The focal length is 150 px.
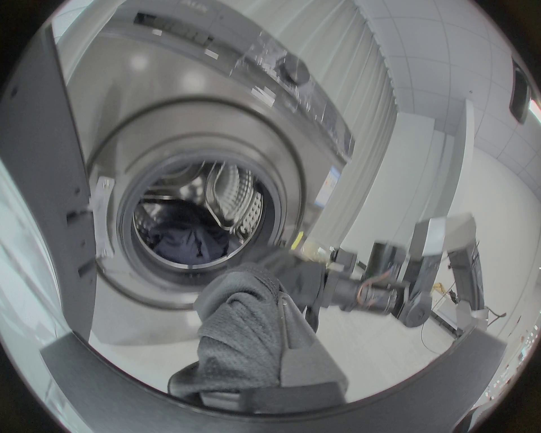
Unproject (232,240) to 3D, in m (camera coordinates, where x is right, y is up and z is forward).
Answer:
(-0.140, -0.092, 0.532)

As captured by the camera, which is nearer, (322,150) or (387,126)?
(322,150)

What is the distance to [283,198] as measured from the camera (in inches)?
12.52

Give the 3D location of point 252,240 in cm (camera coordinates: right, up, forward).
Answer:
(-4.7, -7.0, 40.3)

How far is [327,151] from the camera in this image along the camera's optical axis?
0.313 metres

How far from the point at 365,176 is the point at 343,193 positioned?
0.596 m

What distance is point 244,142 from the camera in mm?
217

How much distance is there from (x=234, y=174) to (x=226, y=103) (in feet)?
1.212

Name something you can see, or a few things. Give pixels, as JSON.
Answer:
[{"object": "cloth", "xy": [243, 333]}]

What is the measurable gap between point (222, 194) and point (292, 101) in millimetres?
404

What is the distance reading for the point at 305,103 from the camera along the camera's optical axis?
21.8 centimetres

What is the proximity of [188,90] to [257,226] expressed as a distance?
0.333 metres

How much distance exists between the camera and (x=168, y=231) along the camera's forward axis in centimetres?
38.8

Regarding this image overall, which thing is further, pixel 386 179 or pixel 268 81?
pixel 386 179

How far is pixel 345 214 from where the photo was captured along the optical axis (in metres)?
1.878

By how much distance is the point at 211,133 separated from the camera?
0.183 meters

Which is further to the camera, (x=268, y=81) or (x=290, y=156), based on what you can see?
(x=290, y=156)

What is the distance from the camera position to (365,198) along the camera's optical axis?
7.020 ft
